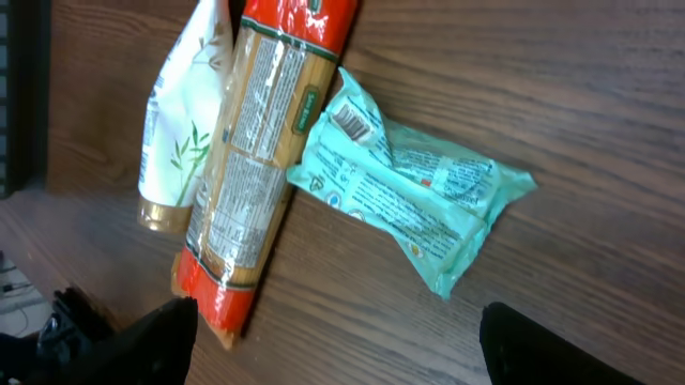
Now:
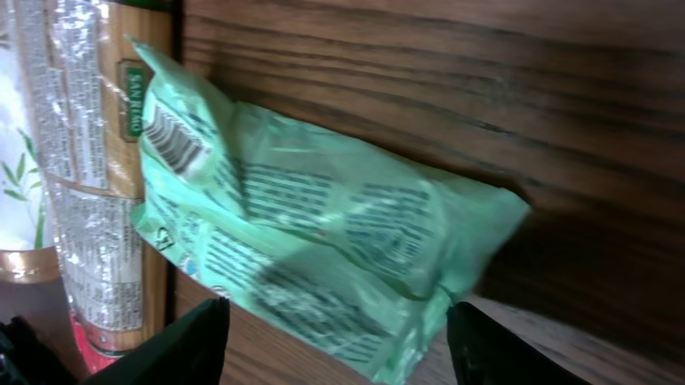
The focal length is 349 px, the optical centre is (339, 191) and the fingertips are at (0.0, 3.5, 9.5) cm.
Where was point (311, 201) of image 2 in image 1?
[430, 162]
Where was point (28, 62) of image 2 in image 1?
[251, 79]
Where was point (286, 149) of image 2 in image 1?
[413, 140]
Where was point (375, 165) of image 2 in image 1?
[464, 151]
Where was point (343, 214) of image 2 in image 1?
[448, 170]
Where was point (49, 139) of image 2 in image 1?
[245, 125]
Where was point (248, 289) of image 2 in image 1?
[376, 211]
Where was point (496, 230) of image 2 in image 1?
[522, 188]
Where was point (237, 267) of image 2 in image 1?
[374, 197]
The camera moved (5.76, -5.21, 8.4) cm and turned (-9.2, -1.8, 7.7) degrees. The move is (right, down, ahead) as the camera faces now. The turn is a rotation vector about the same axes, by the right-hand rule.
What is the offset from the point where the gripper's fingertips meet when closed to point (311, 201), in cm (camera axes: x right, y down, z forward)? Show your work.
Match in image 1: (430, 162)
Lens distortion: small
With the camera's turn undone = (430, 162) rotated by (9.2, 1.8, -7.7) degrees = (436, 91)
Disparity in x = 436 − 311 = 125 px
Pixels from centre = 436 − 339 = 97 px
Depth = (focal length × move right − pixels from centre × move ahead) / disparity = (349 × 5.76 − 97 × 8.4) / 125 = (2010.24 − 814.8) / 125 = 1195.44 / 125 = 9.6 cm
Right of the camera = (x − centre x) × depth / focal length = (311 − 339) × 9.6 / 349 = -0.8 cm
Down from the camera = (y − centre y) × depth / focal length = (201 − 191) × 9.6 / 349 = 0.3 cm
Offset = (right, down, depth) − fingertips = (-0.8, 0.3, 9.6) − (0.0, 3.5, 9.5) = (-0.8, -3.2, 0.1) cm
Would closing now pinch that exact spot? no
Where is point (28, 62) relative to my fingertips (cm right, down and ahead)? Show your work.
Match in image 1: (251, 79)
Lens distortion: small
With the camera's turn undone = (251, 79) rotated by (9.2, 1.8, -7.7) degrees = (238, 28)
Disparity in x = 238 − 28 = 210 px
Pixels from centre = 238 − 339 = -101 px
Depth = (focal length × move right − pixels from centre × move ahead) / disparity = (349 × 5.76 − (-101) × 8.4) / 210 = (2010.24 − (-848.4)) / 210 = 2858.64 / 210 = 13.6 cm
Right of the camera ≈ -12.3 cm
Down from the camera ≈ -5.1 cm
Offset = (right, down, depth) − fingertips = (-12.3, -5.1, 13.6) − (0.0, 3.5, 9.5) = (-12.3, -8.6, 4.1) cm
Would closing now pinch that exact spot? no
